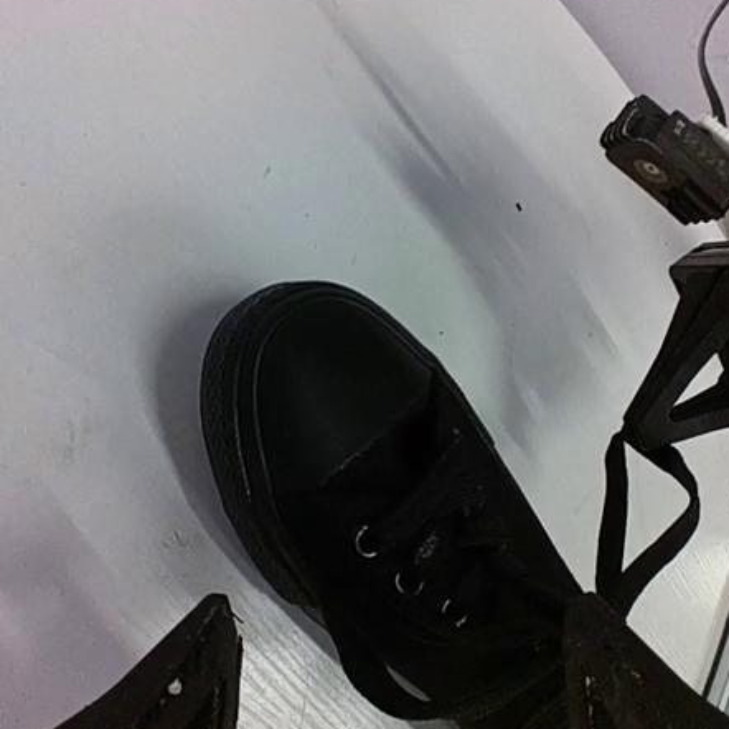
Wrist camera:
The left/right displacement of the shoe seen at column 373, row 500 relative to the tool tip is 0.9 cm to the left.
Looking through the camera, the shoe seen at column 373, row 500 is about 13.9 cm away.
